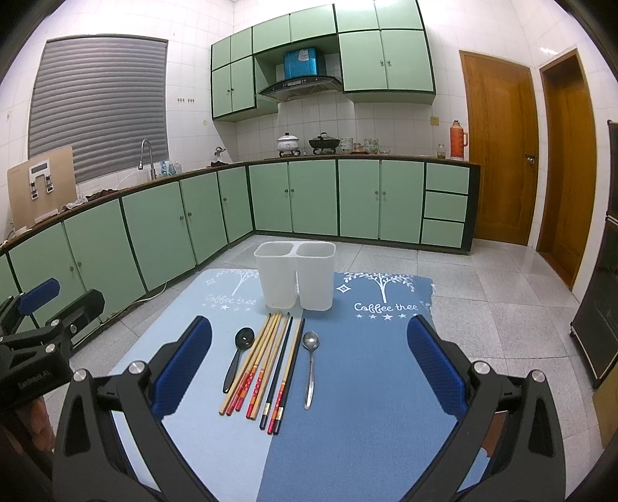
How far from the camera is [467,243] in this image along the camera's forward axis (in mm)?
1681

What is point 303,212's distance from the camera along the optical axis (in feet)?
7.222

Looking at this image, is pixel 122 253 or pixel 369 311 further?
pixel 122 253

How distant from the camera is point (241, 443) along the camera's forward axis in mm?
213

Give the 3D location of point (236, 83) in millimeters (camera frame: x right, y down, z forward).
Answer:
(-793, -1808, 1979)

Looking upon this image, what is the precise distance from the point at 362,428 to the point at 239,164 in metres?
2.323

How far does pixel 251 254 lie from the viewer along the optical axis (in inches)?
79.63

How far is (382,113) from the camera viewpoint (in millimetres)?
1997

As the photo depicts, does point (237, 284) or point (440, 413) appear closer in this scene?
point (440, 413)

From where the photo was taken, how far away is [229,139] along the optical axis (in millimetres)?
2594

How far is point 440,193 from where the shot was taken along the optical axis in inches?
64.23

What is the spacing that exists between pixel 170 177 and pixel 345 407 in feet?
5.651

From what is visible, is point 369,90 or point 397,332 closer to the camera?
point 397,332

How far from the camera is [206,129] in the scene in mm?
2230

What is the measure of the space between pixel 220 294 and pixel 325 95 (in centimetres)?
241.0

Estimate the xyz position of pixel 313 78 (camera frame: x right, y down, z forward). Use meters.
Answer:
(0.033, -1.553, 1.694)

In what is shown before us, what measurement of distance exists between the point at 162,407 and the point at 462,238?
2107mm
